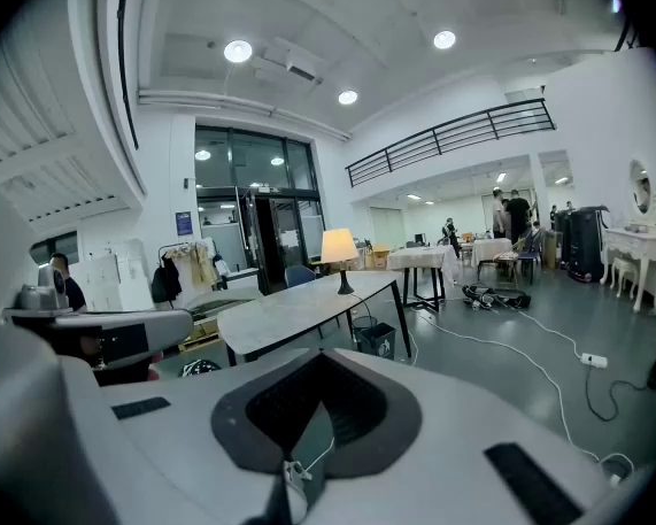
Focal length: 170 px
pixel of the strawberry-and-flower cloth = not in this picture
